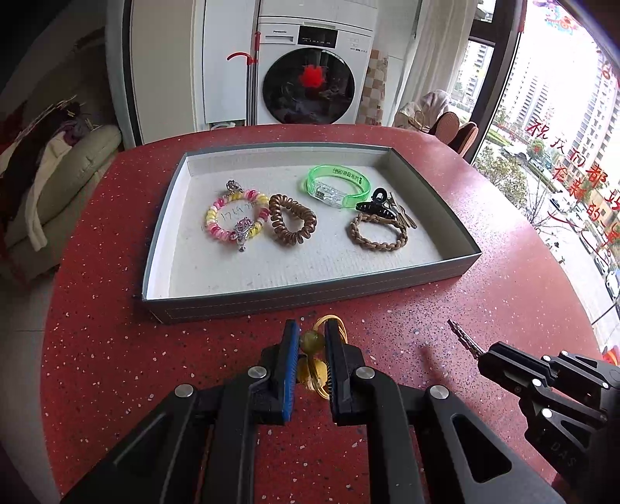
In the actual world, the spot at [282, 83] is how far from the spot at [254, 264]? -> 119.1 centimeters.
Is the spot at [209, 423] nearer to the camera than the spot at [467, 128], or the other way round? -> The spot at [209, 423].
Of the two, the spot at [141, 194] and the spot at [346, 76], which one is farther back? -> The spot at [346, 76].
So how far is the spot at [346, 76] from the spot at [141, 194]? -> 123.3 centimeters.
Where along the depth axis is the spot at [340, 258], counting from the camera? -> 20.8 centimeters.
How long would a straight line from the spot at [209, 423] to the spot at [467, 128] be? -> 121.5 centimeters.
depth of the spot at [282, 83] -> 94.7 centimeters.
